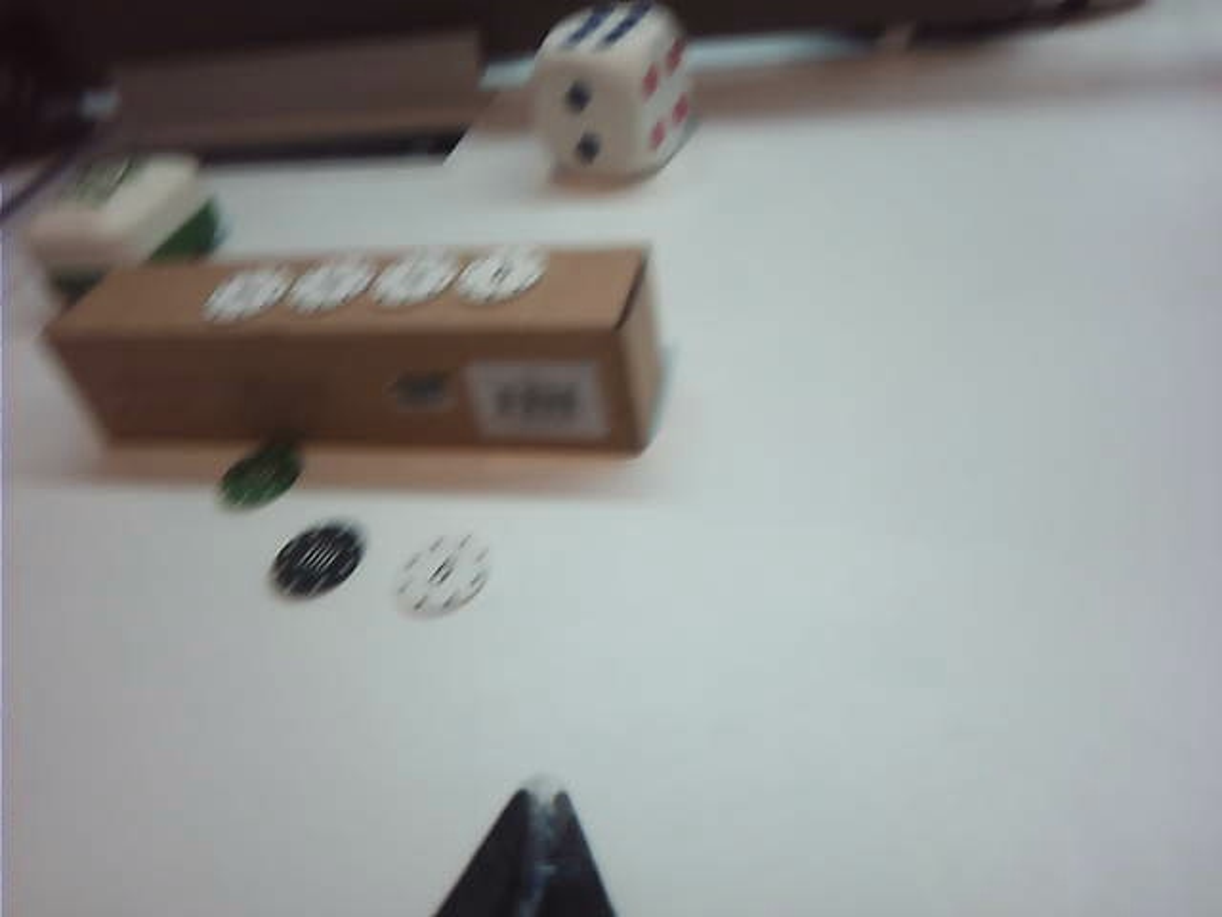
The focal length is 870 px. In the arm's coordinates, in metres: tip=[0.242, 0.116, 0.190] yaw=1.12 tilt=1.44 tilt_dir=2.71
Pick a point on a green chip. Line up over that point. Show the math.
Green chip: at (270, 469)
Going straight down, the gripper lands: below the picture
Offset right in the picture ≈ -0.196 m
Offset up in the picture ≈ 0.269 m
Picture right, in the arm's axes = (cos(yaw), sin(yaw)) = (cos(1.12), sin(1.12)) = (0.436, 0.900)
Picture up, in the arm's axes = (-sin(yaw), cos(yaw)) = (-0.900, 0.436)
Move = offset right * picture right + offset up * picture up = -0.196 * (0.436, 0.900) + 0.269 * (-0.900, 0.436) = (-0.328, -0.059) m
Goal = tip + move = (0.242, 0.116) + (-0.328, -0.059) = (-0.086, 0.057) m
Length of the move = sqrt((-0.328)^2 + (-0.059)^2) = 0.333 m
Lined up already (within 0.02 m)? 0.333 >= 0.02, so no
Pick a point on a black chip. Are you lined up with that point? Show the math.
Black chip: at (319, 558)
Going straight down, the gripper lands: below the picture
Offset right in the picture ≈ -0.153 m
Offset up in the picture ≈ 0.206 m
Picture right, in the arm's axes = (cos(yaw), sin(yaw)) = (cos(1.12), sin(1.12)) = (0.436, 0.900)
Picture up, in the arm's axes = (-sin(yaw), cos(yaw)) = (-0.900, 0.436)
Move = offset right * picture right + offset up * picture up = -0.153 * (0.436, 0.900) + 0.206 * (-0.900, 0.436) = (-0.252, -0.048) m
Goal = tip + move = (0.242, 0.116) + (-0.252, -0.048) = (-0.010, 0.068) m
Length of the move = sqrt((-0.252)^2 + (-0.048)^2) = 0.257 m
Lined up (within 0.02 m)? 0.257 >= 0.02, so no
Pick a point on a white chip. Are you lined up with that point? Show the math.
White chip: at (506, 272)
Going straight down, the gripper lands: below the picture
Offset right in the picture ≈ -0.063 m
Offset up in the picture ≈ 0.297 m
Picture right, in the arm's axes = (cos(yaw), sin(yaw)) = (cos(1.12), sin(1.12)) = (0.436, 0.900)
Picture up, in the arm's axes = (-sin(yaw), cos(yaw)) = (-0.900, 0.436)
Move = offset right * picture right + offset up * picture up = -0.063 * (0.436, 0.900) + 0.297 * (-0.900, 0.436) = (-0.295, 0.073) m
Goal = tip + move = (0.242, 0.116) + (-0.295, 0.073) = (-0.053, 0.189) m
Length of the move = sqrt((-0.295)^2 + 0.073^2) = 0.304 m
Lined up (within 0.02 m)? 0.304 >= 0.02, so no
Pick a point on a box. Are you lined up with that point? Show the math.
Box: at (554, 363)
Going straight down, the gripper lands: below the picture
Offset right in the picture ≈ -0.043 m
Offset up in the picture ≈ 0.255 m
Picture right, in the arm's axes = (cos(yaw), sin(yaw)) = (cos(1.12), sin(1.12)) = (0.436, 0.900)
Picture up, in the arm's axes = (-sin(yaw), cos(yaw)) = (-0.900, 0.436)
Move = offset right * picture right + offset up * picture up = -0.043 * (0.436, 0.900) + 0.255 * (-0.900, 0.436) = (-0.248, 0.072) m
Goal = tip + move = (0.242, 0.116) + (-0.248, 0.072) = (-0.006, 0.188) m
Length of the move = sqrt((-0.248)^2 + 0.072^2) = 0.258 m
Lined up (within 0.02 m)? 0.258 >= 0.02, so no
